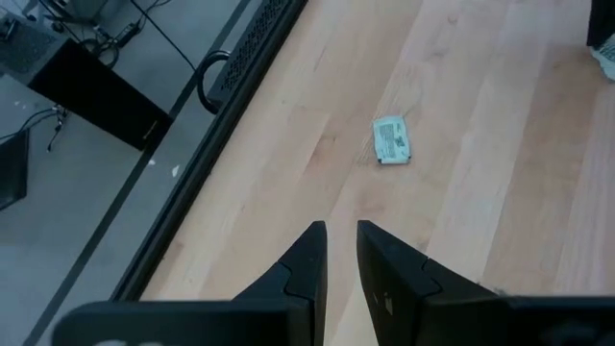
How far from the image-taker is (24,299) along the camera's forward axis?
1.486 meters

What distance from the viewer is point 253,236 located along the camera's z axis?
0.326 m

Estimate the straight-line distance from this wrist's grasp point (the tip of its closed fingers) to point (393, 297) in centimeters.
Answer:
4.0

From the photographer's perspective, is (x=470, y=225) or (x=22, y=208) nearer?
(x=470, y=225)

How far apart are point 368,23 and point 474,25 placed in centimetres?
12.3

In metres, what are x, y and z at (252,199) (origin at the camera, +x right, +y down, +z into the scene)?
(-0.064, 0.025, 0.345)

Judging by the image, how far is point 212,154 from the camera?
371mm

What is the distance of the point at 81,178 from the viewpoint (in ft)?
5.636

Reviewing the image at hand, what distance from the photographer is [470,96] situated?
31.6cm

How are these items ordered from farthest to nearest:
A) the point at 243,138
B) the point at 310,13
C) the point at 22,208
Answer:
the point at 22,208 > the point at 310,13 > the point at 243,138

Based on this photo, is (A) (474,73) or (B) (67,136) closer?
(A) (474,73)

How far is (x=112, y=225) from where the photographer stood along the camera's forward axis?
152.3 cm

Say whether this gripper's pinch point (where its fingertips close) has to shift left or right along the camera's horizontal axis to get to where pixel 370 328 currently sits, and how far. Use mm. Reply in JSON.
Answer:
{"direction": "right", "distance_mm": 41}

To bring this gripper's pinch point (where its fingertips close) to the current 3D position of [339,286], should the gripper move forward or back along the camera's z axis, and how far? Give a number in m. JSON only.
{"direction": "forward", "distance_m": 0.172}

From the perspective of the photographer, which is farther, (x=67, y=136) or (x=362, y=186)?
(x=67, y=136)

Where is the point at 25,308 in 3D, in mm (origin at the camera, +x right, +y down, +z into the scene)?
(-1347, 628, 1461)

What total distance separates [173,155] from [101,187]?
446 mm

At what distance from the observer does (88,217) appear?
1584 mm

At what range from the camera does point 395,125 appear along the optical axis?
1.076 ft

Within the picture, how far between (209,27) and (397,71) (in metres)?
1.938

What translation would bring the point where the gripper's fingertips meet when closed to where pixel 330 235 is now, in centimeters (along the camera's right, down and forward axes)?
(0.9, 3.9, 19.3)

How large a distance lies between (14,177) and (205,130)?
4.340 ft

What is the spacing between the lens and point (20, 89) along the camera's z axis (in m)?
2.296

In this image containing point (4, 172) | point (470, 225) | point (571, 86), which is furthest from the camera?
point (4, 172)

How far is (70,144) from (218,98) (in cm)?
159.9

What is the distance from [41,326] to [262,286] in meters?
1.924

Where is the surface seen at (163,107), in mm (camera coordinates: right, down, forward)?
(-833, -394, 1764)
